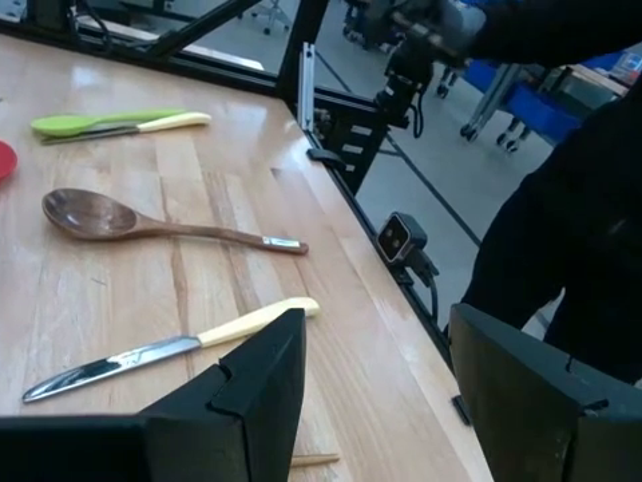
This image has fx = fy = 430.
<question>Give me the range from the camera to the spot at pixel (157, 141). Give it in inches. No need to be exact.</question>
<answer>20</answer>
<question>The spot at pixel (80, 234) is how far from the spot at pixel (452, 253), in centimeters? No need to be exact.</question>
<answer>210</answer>
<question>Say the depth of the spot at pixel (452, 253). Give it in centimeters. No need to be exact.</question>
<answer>225</answer>
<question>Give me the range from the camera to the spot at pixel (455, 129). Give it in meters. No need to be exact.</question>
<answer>4.09</answer>
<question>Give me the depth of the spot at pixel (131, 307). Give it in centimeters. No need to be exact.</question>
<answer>32</answer>
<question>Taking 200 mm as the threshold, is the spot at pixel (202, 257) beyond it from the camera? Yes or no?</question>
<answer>yes</answer>
